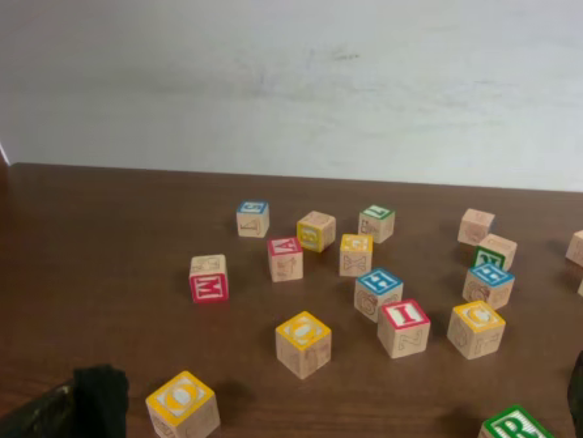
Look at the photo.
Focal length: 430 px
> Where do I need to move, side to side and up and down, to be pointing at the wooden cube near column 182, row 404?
0.090 metres to the left, then 0.129 metres down
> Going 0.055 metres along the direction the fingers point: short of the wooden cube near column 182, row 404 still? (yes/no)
yes
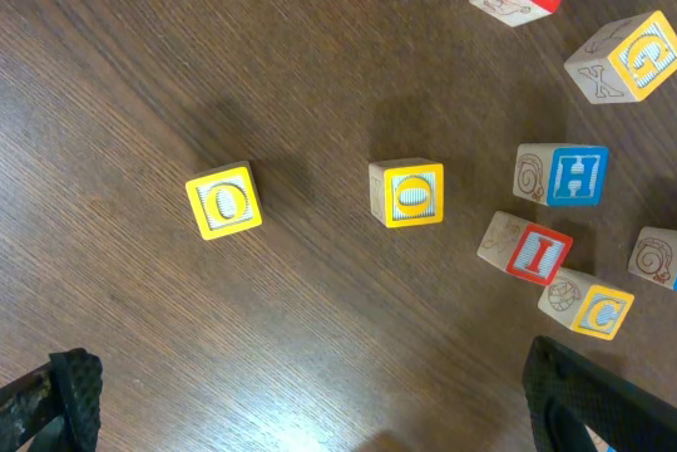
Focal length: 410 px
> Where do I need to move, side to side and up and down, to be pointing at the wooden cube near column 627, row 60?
0.160 metres to the right, then 0.059 metres up
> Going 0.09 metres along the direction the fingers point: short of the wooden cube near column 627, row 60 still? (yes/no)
yes
